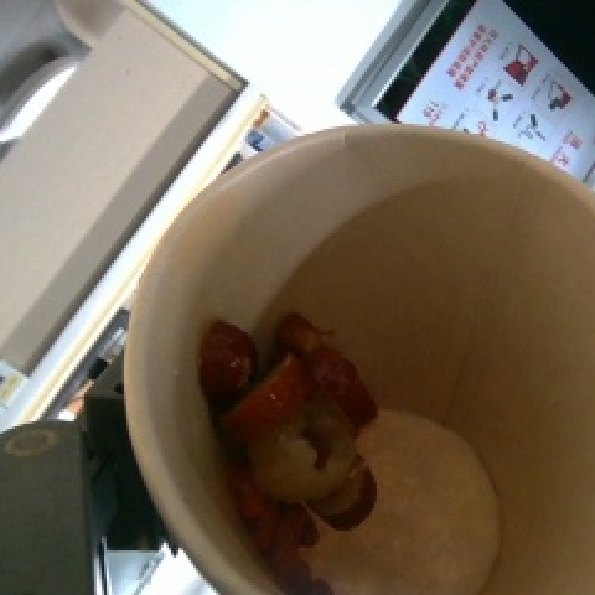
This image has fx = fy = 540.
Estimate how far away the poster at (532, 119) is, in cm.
166.9
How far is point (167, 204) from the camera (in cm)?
136.1
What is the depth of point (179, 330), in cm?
8.2
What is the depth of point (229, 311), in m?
0.095
